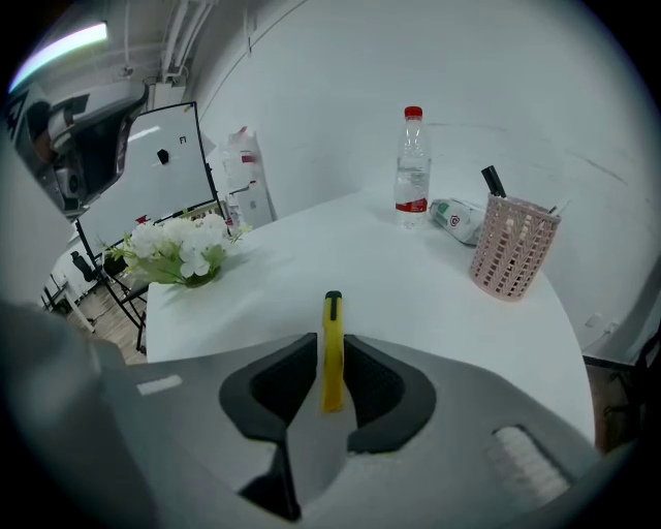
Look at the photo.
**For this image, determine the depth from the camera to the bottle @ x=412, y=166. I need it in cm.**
It's about 23 centimeters away.

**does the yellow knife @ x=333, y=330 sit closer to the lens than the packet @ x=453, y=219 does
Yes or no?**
yes

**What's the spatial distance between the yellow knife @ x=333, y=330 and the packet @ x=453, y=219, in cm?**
About 28 centimeters.

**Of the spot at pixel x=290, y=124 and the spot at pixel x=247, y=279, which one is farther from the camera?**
The spot at pixel x=290, y=124, by depth.

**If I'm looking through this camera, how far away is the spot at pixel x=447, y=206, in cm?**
25 centimeters or so.

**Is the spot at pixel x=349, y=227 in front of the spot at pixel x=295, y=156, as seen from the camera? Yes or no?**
yes

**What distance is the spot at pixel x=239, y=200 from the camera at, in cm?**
Estimated at 106 centimeters.

